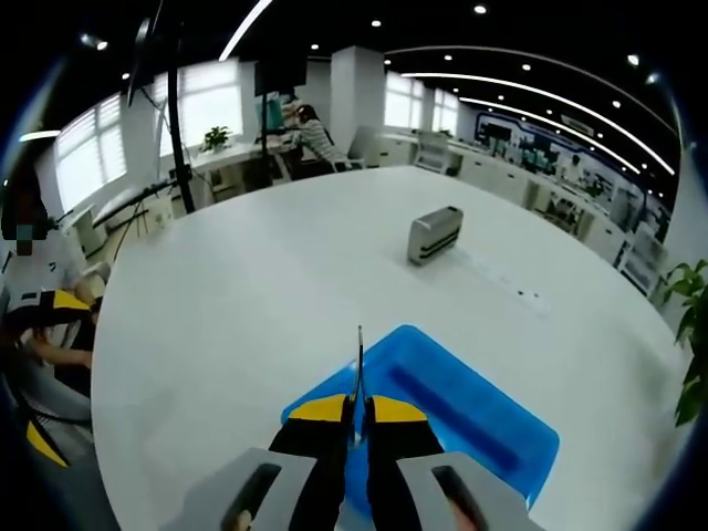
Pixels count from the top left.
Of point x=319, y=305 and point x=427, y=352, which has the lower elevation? point x=319, y=305
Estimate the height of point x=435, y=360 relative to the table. about 4.3 cm
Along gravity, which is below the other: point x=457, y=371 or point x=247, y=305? point x=247, y=305
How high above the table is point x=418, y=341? about 4.9 cm
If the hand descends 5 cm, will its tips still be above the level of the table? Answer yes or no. yes
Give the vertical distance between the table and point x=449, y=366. about 4.7 cm
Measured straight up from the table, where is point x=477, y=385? about 4.7 cm
